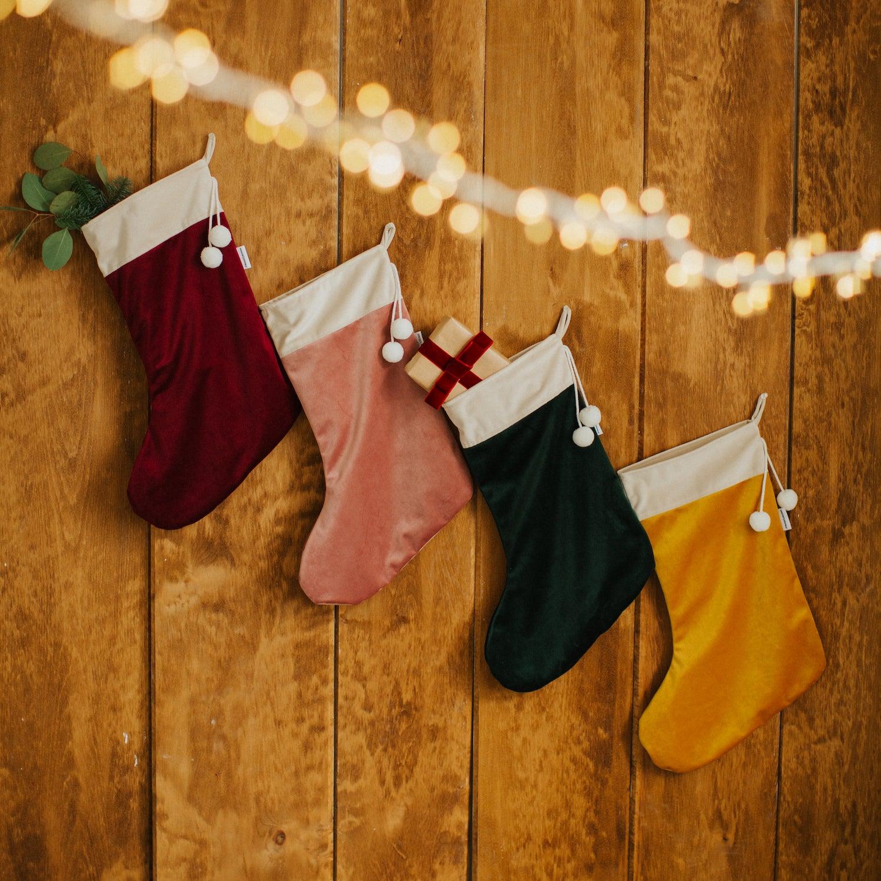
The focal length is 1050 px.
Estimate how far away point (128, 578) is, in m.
1.25
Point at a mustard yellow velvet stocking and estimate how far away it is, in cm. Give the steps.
Location: (722, 595)
Opposite edges: (717, 431), (727, 749)
Apparent size = √((727 − 717)² + (749 − 431)²) = 318 px
True size ≈ 38.1 cm
Distance from the camera = focal length × true size / apparent size = 1050 × 38.1 / 318 = 125.8 cm
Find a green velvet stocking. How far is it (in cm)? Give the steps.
Location: (548, 517)
Opposite edges: (527, 350), (569, 668)
Apparent size = √((569 − 527)² + (668 − 350)²) = 321 px
True size ≈ 37.2 cm
Distance from the camera = focal length × true size / apparent size = 1050 × 37.2 / 321 = 121.7 cm
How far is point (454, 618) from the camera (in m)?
1.28
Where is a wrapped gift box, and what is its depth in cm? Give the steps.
Location: (453, 361)
Opposite edges: (414, 380), (491, 343)
Apparent size = √((491 − 414)² + (380 − 343)²) = 85 px
True size ≈ 9.8 cm
Distance from the camera = focal length × true size / apparent size = 1050 × 9.8 / 85 = 121.1 cm
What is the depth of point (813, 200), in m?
1.30
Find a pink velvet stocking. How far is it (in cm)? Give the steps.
Location: (364, 427)
Opposite edges: (345, 264), (385, 583)
Apparent size = √((385 − 345)² + (583 − 264)²) = 321 px
True size ≈ 37.1 cm
Distance from the camera = focal length × true size / apparent size = 1050 × 37.1 / 321 = 121.4 cm
